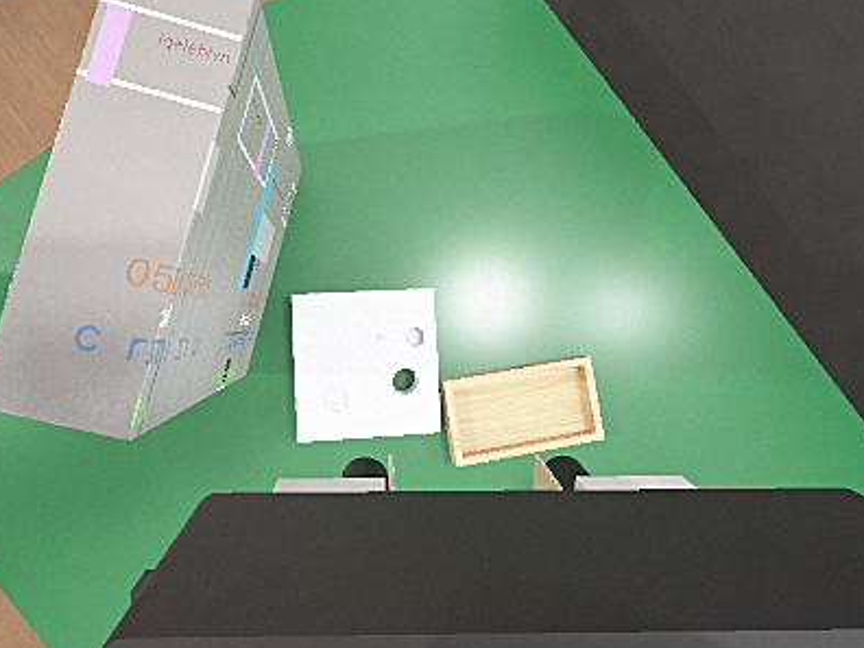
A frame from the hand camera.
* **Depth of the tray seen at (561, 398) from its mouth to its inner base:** 1.2 centimeters
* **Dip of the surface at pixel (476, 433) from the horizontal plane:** 0 deg
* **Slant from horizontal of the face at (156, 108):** 0 deg
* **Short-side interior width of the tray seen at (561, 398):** 5.3 centimeters
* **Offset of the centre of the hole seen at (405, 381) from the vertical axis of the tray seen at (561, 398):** 9.6 centimeters
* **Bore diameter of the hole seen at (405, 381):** 2.0 centimeters
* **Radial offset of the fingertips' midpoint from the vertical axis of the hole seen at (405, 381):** 2.1 centimeters
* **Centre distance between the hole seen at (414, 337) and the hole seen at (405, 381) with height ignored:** 3.4 centimeters
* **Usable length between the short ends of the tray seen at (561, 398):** 10.7 centimeters
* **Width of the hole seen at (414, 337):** 1.5 centimeters
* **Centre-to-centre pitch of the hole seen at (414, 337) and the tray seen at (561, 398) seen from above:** 10.3 centimeters
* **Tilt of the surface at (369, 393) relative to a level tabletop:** 0 deg
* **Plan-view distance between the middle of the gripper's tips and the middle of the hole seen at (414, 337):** 3.9 centimeters
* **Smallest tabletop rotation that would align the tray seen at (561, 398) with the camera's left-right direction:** 9 deg
